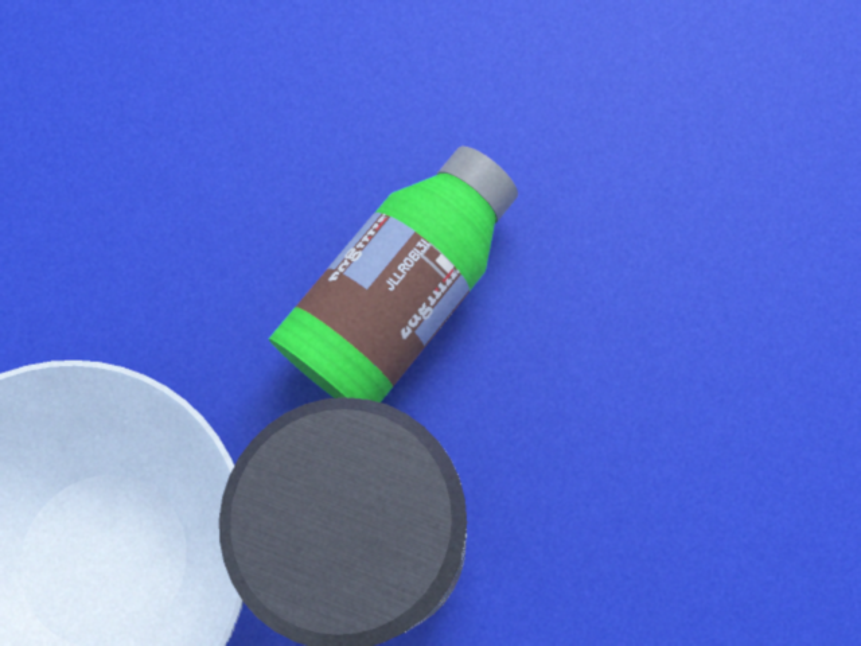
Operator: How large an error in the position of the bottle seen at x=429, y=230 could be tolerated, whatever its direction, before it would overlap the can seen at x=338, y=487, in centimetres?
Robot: 1.1
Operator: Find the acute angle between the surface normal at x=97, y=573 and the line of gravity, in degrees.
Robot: 0
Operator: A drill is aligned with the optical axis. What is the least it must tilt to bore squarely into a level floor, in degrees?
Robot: 15
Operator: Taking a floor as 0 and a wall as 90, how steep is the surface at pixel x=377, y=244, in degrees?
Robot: 25
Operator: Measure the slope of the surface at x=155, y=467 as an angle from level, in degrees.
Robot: 42
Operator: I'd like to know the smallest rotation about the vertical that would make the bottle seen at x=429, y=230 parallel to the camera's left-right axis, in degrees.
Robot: 52
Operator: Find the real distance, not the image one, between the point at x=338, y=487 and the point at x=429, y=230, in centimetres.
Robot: 12.6
